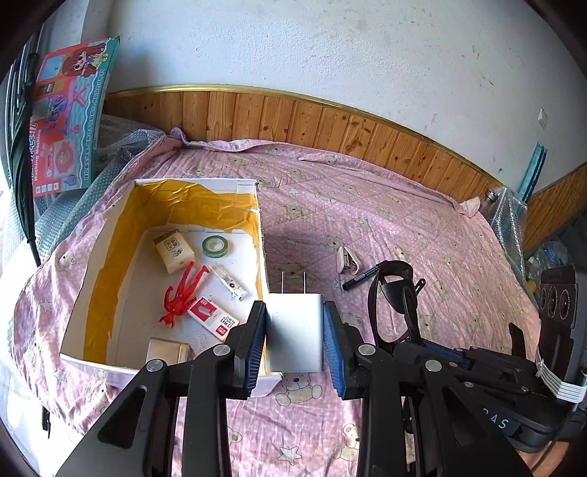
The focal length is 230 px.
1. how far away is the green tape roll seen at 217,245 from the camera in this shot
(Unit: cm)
39.9 cm
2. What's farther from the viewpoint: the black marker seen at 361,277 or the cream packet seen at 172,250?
the black marker
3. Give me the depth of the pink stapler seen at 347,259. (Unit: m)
0.429 m
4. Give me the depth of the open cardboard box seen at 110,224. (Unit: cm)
24.5 cm
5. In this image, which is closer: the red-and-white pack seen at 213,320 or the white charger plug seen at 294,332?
the white charger plug
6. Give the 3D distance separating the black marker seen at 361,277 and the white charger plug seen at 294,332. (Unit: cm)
32.7 cm
